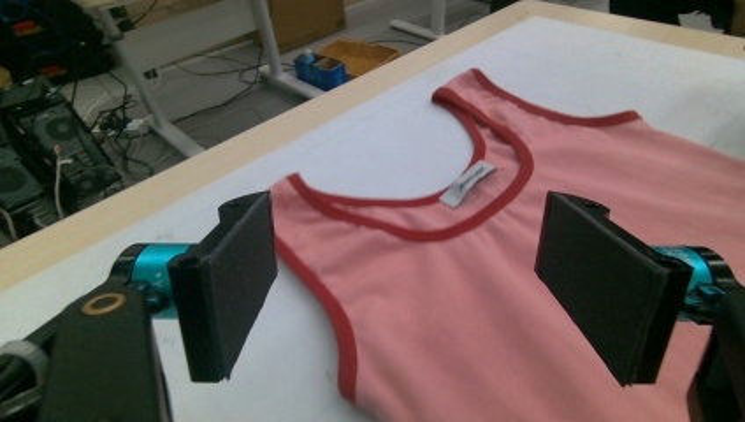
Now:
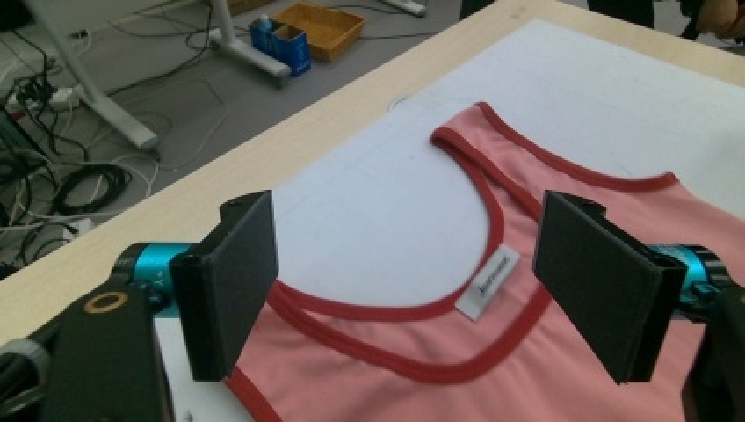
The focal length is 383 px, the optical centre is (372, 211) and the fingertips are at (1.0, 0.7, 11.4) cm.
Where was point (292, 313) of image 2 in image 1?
[313, 198]
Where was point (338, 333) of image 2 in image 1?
[346, 211]
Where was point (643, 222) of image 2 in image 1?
[605, 147]
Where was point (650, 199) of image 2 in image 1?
[614, 131]
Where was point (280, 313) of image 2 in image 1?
[303, 197]
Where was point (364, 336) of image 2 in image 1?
[366, 214]
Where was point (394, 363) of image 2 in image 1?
[387, 228]
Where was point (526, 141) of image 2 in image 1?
[511, 96]
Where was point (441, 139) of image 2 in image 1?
[440, 97]
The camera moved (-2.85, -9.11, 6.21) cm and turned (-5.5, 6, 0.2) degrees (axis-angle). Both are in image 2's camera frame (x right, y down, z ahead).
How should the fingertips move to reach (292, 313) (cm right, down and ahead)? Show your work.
Same point in image 1: (313, 198)
Lens distortion: small
With the camera's turn undone = (313, 198) rotated by (5.5, -6, -0.2) degrees = (270, 161)
Shift in y = 161 - 313 = -152 px
Pixels from centre = 161 - 211 = -50 px
Depth = (focal length * move down - pixels from centre * move ahead) / shift = (383 * (-9.11) - (-50) * 6.21) / (-152) = (-3489.13 - (-310.5)) / (-152) = -3178.63 / (-152) = 20.9 cm
Right of the camera = (x - centre x) * depth / focal length = (292 - 372) * 20.9 / 383 = -4.4 cm
Down from the camera = (y - centre y) * depth / focal length = (313 - 211) * 20.9 / 383 = 5.6 cm
Offset = (right, down, depth) - fingertips = (-4.4, 5.6, 20.9) - (1.0, 0.7, 11.4) = (-5.4, 4.9, 9.5) cm
Between the fingers? no
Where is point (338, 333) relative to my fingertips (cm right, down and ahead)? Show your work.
Same point in image 1: (346, 211)
Lens distortion: small
With the camera's turn undone = (346, 211) rotated by (5.5, -6, -0.2) degrees = (305, 174)
Shift in y = 174 - 333 = -159 px
Pixels from centre = 174 - 211 = -37 px
Depth = (focal length * move down - pixels from centre * move ahead) / shift = (383 * (-9.11) - (-37) * 6.21) / (-159) = (-3489.13 - (-229.77)) / (-159) = -3259.36 / (-159) = 20.5 cm
Right of the camera = (x - centre x) * depth / focal length = (338 - 372) * 20.5 / 383 = -1.8 cm
Down from the camera = (y - centre y) * depth / focal length = (333 - 211) * 20.5 / 383 = 6.5 cm
Offset = (right, down, depth) - fingertips = (-1.8, 6.5, 20.5) - (1.0, 0.7, 11.4) = (-2.8, 5.8, 9.1) cm
Between the fingers? no
